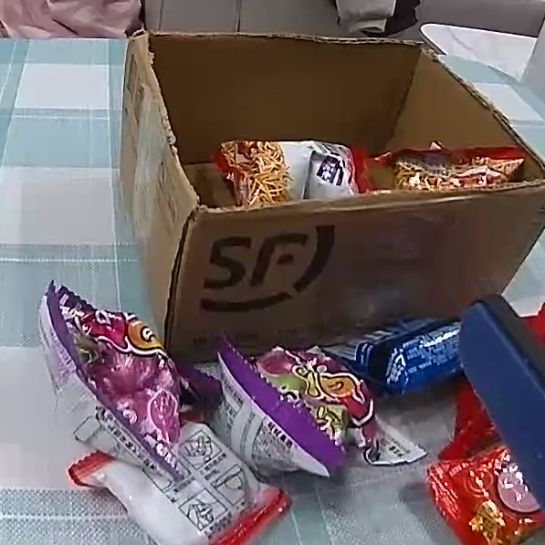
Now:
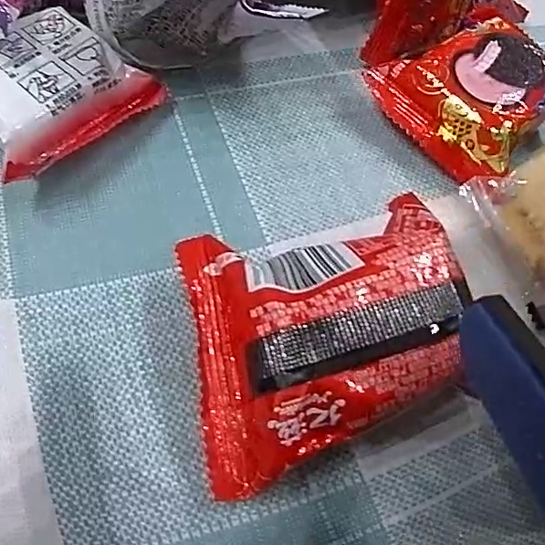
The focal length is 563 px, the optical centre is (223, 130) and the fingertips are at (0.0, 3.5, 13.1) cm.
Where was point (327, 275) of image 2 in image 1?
out of view
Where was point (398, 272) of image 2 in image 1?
out of view
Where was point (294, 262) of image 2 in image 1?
out of view
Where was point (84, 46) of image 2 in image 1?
[230, 473]
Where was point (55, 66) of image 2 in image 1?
[208, 494]
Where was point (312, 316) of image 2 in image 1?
out of view
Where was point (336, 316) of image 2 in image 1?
out of view
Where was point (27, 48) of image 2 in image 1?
[183, 473]
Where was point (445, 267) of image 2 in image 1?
out of view
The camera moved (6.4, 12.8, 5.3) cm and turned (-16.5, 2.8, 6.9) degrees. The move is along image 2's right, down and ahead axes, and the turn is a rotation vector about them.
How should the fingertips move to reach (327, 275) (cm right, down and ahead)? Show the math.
In image 1: out of view, so can't triangulate
Depth by eye ≈ 16.1 cm
Right of the camera ≈ 3.1 cm
Down from the camera ≈ 4.3 cm
Offset = (right, down, depth) − fingertips = (3.1, 4.3, 16.1) − (0.0, 3.5, 13.1) = (3.1, 0.8, 3.0) cm
Between the fingers? no
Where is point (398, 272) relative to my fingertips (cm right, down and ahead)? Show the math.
In image 1: out of view, so can't triangulate
Depth by eye ≈ 16.0 cm
Right of the camera ≈ 5.3 cm
Down from the camera ≈ 4.3 cm
Offset = (right, down, depth) − fingertips = (5.3, 4.3, 16.0) − (0.0, 3.5, 13.1) = (5.3, 0.8, 2.9) cm
Between the fingers? no
